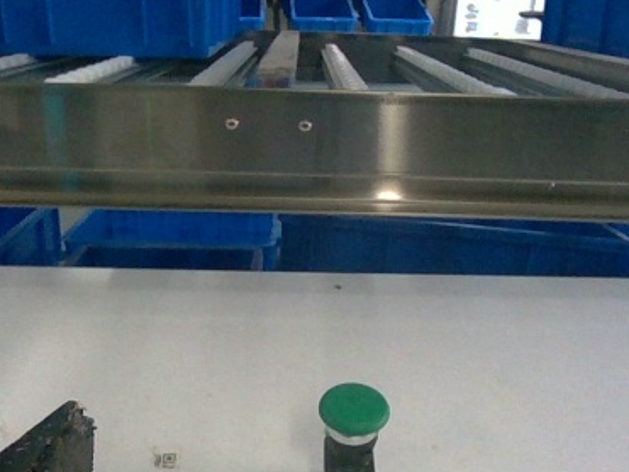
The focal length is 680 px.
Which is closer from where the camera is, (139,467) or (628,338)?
(139,467)

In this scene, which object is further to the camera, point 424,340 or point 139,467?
point 424,340

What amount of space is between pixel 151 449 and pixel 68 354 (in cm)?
12.8

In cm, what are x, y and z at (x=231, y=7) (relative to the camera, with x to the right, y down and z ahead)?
(-13.3, -36.4, 110.6)

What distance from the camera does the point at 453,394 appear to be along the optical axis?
1.603ft

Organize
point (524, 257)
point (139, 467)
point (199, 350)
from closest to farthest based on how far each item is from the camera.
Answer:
point (139, 467), point (199, 350), point (524, 257)

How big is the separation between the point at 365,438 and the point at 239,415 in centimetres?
13.1

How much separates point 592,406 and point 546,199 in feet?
0.57

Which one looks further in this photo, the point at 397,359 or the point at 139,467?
the point at 397,359

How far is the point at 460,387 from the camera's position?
1.630ft

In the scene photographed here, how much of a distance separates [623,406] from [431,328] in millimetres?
154

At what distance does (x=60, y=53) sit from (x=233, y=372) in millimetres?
689

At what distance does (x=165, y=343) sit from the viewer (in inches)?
20.84

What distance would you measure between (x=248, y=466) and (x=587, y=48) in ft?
3.36

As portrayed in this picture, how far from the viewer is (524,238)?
910 millimetres

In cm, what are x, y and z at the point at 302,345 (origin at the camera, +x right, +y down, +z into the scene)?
(-0.9, 8.7, 53.4)

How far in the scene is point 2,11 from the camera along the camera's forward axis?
0.97m

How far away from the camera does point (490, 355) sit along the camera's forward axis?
53.3 cm

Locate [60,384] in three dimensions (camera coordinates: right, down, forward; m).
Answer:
(-0.183, 0.107, 0.482)

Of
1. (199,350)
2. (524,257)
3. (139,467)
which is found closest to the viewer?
(139,467)

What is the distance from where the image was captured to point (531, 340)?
551 mm

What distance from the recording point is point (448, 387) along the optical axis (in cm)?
49.6

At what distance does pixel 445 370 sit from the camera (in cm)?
51.3
